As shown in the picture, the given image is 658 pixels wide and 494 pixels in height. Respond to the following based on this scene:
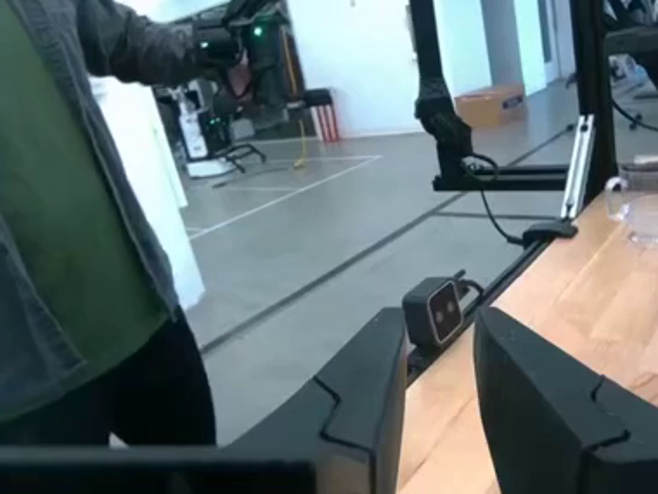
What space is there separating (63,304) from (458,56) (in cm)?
498.4

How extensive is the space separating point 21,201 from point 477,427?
1.558 feet

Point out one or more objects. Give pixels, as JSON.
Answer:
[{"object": "mug", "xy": [653, 200]}]

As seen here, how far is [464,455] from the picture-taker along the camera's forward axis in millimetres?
345

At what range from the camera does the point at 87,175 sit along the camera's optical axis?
642 millimetres

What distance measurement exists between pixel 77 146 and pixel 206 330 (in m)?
1.910

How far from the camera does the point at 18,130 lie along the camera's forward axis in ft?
1.889

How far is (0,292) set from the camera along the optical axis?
1.873 ft

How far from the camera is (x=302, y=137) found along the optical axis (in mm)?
5668

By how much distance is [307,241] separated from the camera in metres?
3.313

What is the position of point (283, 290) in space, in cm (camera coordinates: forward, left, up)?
(268.1, 20.4, -20.2)

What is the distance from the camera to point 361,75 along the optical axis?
526.2 centimetres

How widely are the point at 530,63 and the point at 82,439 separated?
208.49 inches

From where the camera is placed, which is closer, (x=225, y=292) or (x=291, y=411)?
(x=291, y=411)

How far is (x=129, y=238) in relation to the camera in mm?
688

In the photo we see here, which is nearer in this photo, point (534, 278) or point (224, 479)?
point (224, 479)

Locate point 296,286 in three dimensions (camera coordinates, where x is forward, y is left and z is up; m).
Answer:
(2.689, 0.140, -0.187)

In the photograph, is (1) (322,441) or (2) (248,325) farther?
(2) (248,325)
